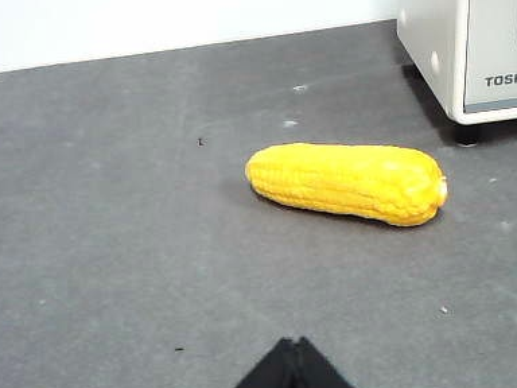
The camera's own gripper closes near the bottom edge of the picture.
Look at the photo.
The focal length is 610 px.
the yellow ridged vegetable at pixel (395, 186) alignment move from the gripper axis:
58 millimeters to the right, then 25 millimeters down
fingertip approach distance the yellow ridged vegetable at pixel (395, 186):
232 millimeters
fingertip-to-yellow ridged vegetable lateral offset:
58 millimeters to the right
